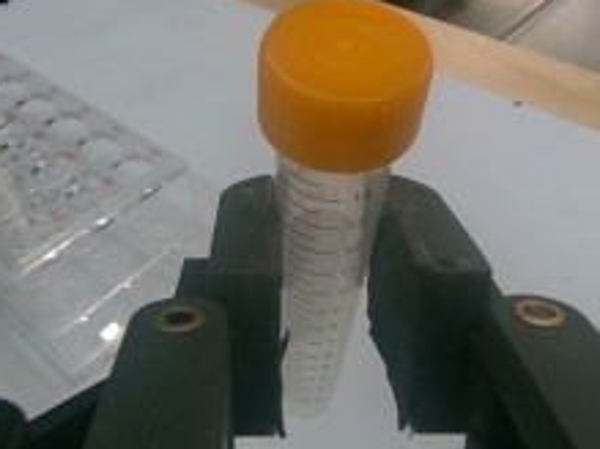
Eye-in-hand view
Query: what is distance between the surface at (39,239) and the tube at (330,217)
Answer in centimetres. Format: JSON
Result: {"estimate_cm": 16.9}
Query: For this image, determine the depth of the surface at (598,179). Answer in centimetres. Format: JSON
Result: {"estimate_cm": 33.2}
Query: The tube at (330,217) and the surface at (116,88): which one is nearer to the camera? Format: JSON
Result: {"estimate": "tube at (330,217)"}
Query: Estimate how far the surface at (31,130) lies from the surface at (590,302) in the physical scene. Answer in centimetres. Format: JSON
Result: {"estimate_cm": 26.2}
Query: in the picture how much farther away the surface at (571,261) is than the surface at (39,239)
Answer in centimetres. Format: JSON
Result: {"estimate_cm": 7.9}
Query: Find the depth of the surface at (80,86). Answer in centimetres. Format: JSON
Result: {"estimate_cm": 40.6}
Query: What is the depth value of the surface at (31,130)? Answer in centimetres. Format: JSON
Result: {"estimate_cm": 25.7}
